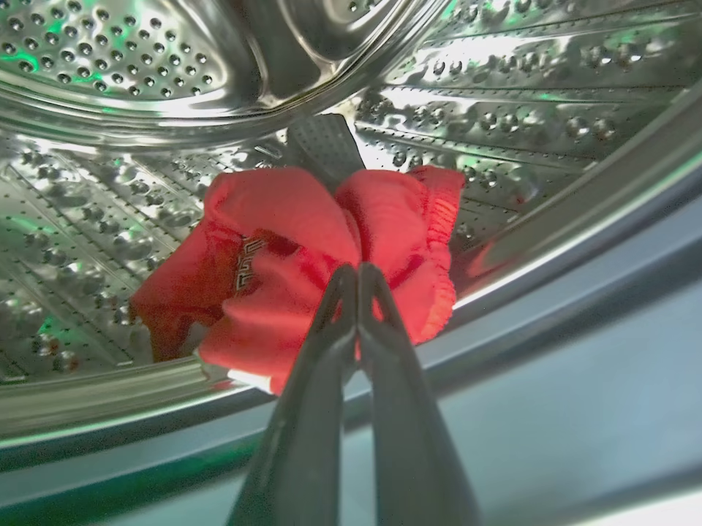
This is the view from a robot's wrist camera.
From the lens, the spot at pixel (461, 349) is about fourteen centimetres away.
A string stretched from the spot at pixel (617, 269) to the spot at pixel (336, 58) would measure thirty-three centimetres.
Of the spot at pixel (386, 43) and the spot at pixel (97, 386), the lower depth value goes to the spot at pixel (97, 386).
